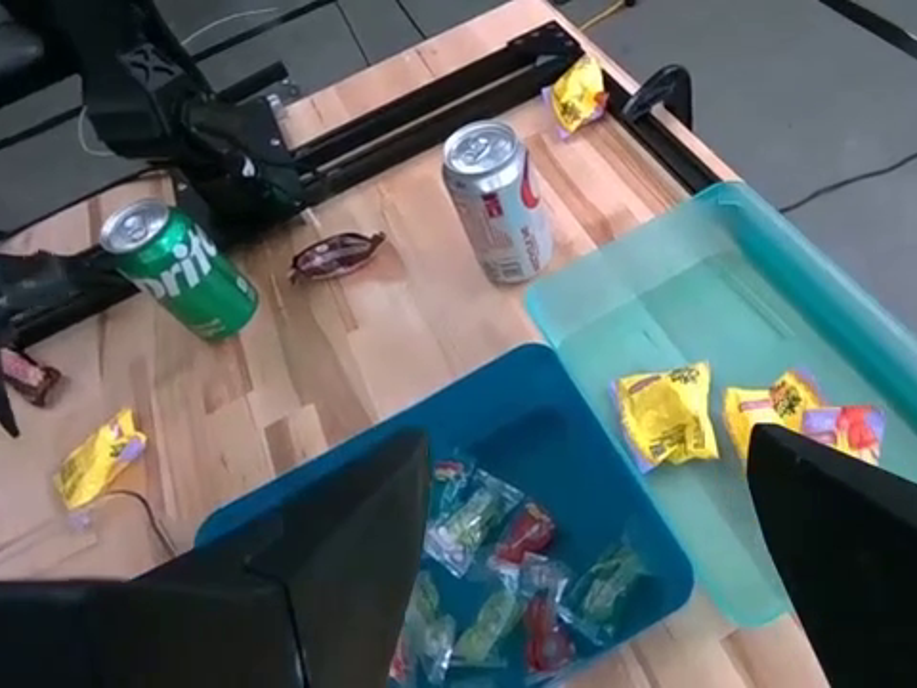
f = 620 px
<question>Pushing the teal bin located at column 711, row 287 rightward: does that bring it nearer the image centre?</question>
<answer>No</answer>
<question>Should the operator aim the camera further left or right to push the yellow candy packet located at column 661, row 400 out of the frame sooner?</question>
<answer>Left</answer>
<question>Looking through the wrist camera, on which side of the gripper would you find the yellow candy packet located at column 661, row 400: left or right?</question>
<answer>Right</answer>
